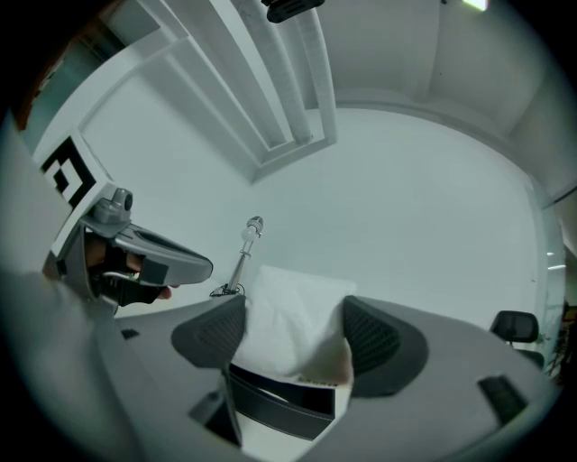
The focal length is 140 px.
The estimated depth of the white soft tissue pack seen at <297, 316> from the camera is 86 millimetres.
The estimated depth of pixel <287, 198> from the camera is 805 millimetres.
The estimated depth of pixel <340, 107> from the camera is 946 millimetres.
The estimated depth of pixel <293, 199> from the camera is 788 millimetres.
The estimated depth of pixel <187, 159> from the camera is 522 millimetres.
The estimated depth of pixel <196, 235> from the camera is 665 millimetres.
